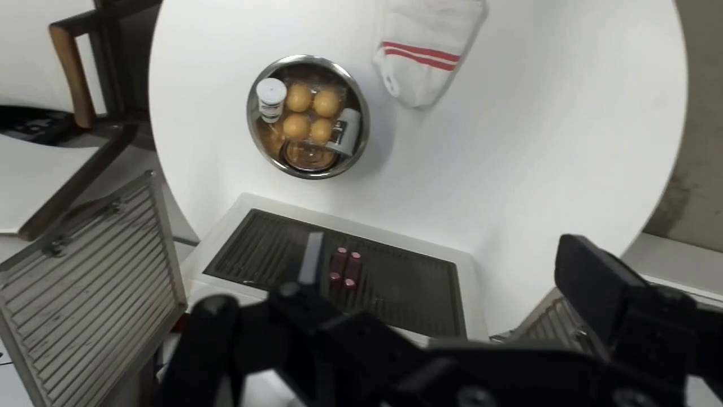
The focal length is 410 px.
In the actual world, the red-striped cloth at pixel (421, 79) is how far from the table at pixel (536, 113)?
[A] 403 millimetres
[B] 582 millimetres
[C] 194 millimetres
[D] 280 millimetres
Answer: [C]
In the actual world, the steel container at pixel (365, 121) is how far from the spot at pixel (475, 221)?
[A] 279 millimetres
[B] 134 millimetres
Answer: [A]
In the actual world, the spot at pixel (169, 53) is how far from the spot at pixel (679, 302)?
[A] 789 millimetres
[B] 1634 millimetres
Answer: [A]
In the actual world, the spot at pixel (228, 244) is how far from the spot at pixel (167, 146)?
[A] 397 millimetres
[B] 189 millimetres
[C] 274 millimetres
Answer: [C]
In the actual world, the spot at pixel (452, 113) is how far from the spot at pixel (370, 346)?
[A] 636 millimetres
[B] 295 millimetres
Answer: [A]
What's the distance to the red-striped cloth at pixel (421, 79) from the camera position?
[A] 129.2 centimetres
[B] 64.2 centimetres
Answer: [B]
